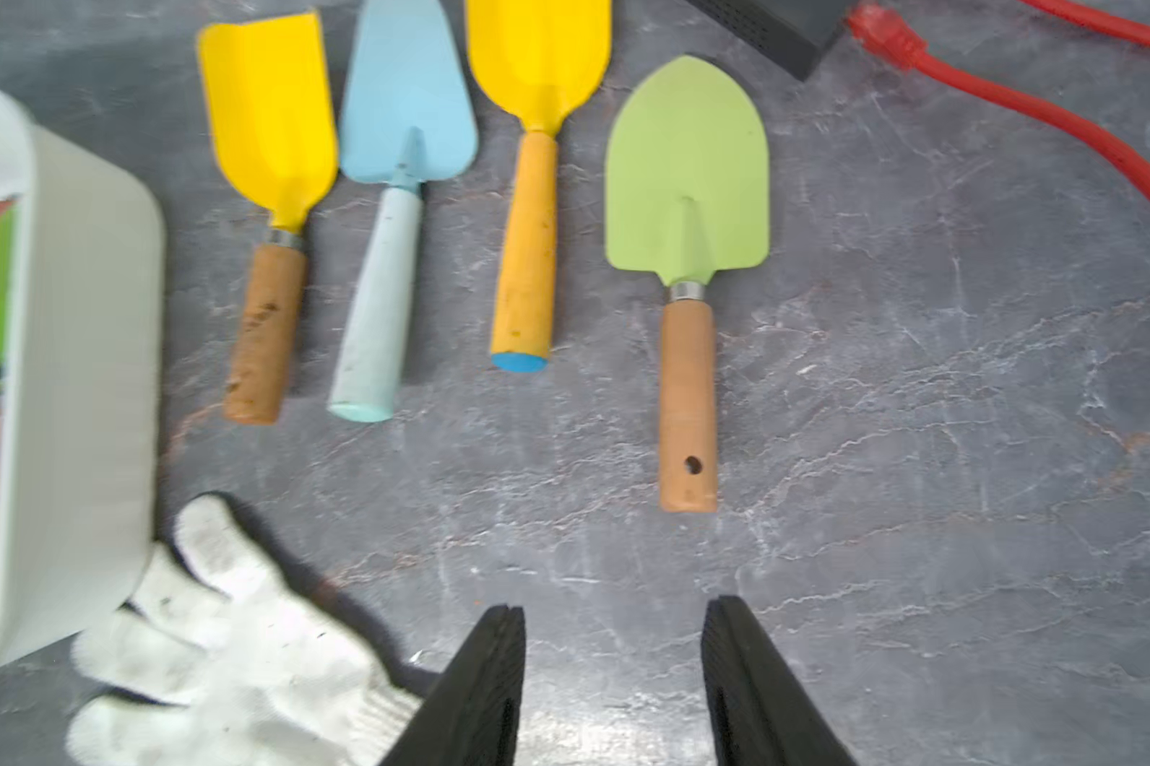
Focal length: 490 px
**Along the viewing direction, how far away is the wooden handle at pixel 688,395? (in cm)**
19.6cm

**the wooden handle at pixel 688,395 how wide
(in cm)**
2.2cm

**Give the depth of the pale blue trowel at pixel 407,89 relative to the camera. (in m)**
0.243m

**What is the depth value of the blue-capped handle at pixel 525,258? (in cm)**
21.1cm

